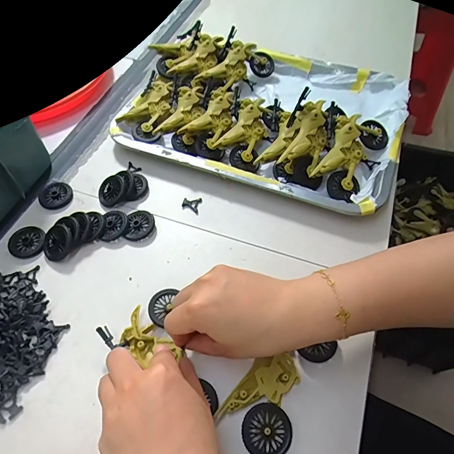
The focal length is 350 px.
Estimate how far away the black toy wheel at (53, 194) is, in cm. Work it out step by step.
Edges: (38, 196), (73, 195)
Actual size ≈ 4.2 cm
Size in pixels = √((73 − 38)² + (196 − 195)²) = 35 px
Depth = focal length × actual size / size in pixels = 350 × 4.2 / 35 = 42.0 cm
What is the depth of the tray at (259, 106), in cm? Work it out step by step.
Edges: (118, 113), (387, 197)
Actual size ≈ 37.3 cm
Size in pixels = √((387 − 118)² + (197 − 113)²) = 282 px
Depth = focal length × actual size / size in pixels = 350 × 37.3 / 282 = 46.3 cm
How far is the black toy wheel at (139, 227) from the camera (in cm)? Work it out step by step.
Edges: (126, 225), (155, 225)
Actual size ≈ 3.2 cm
Size in pixels = 155 − 126 = 29 px
Depth = focal length × actual size / size in pixels = 350 × 3.2 / 29 = 38.6 cm
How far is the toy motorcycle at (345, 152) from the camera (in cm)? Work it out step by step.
Edges: (377, 127), (345, 191)
Actual size ≈ 8.2 cm
Size in pixels = √((377 − 345)² + (191 − 127)²) = 72 px
Depth = focal length × actual size / size in pixels = 350 × 8.2 / 72 = 39.9 cm
